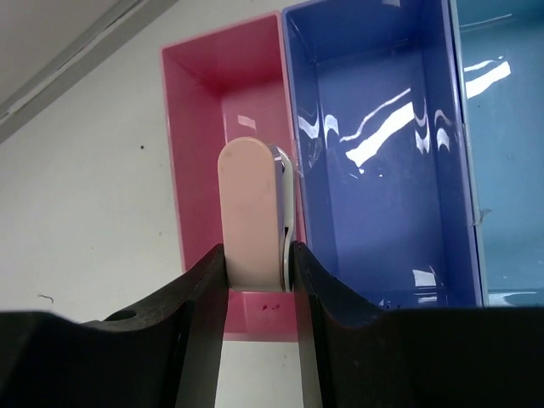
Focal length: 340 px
Question: Range to the pink bin at 217,110?
Answer: 24.4 cm

Question: From where the camera stands, is the pale pink eraser-like block or the light blue bin at 510,127 closer?
Answer: The pale pink eraser-like block

Question: Give me the range from the camera to the dark blue bin at 382,153.
Answer: 21.7 cm

Question: Tell me the actual length of the pale pink eraser-like block.
Answer: 5.9 cm

